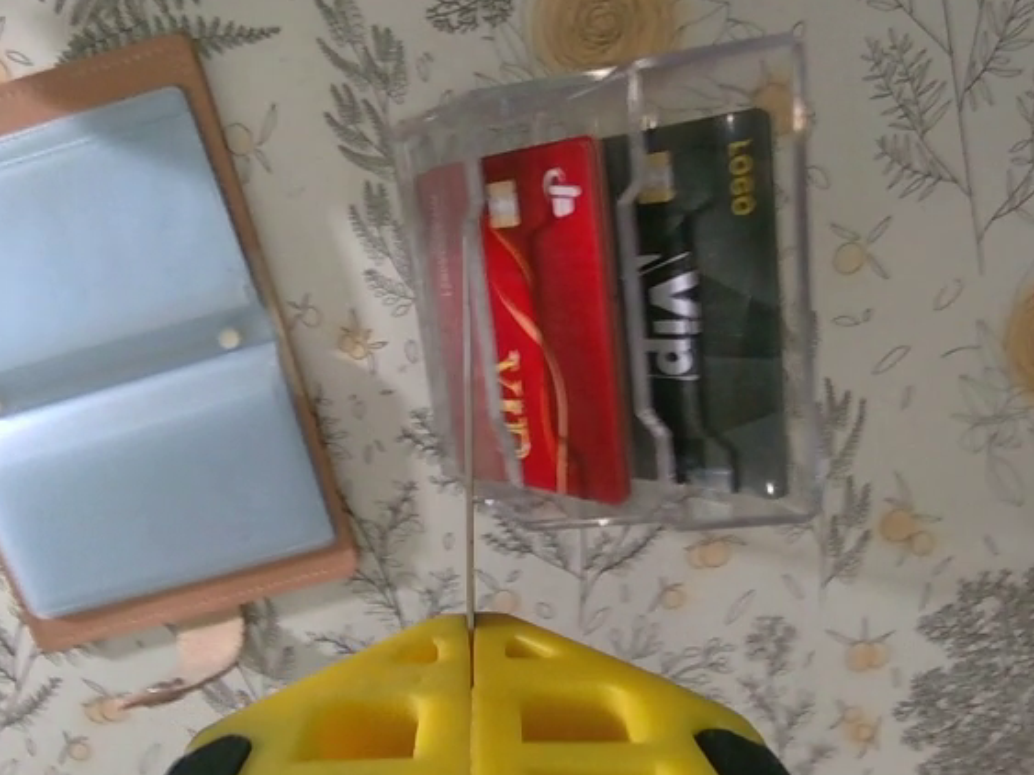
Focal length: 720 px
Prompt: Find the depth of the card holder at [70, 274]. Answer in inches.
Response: Maybe 7.5 inches.

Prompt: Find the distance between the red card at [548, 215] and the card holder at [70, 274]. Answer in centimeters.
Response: ~12.8 centimeters

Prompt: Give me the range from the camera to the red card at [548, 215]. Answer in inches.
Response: Roughly 6.5 inches from the viewpoint.

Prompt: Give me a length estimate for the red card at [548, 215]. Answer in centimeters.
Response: Maybe 8.5 centimeters.

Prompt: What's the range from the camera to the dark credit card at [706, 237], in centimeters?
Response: Depth: 15.7 centimeters.

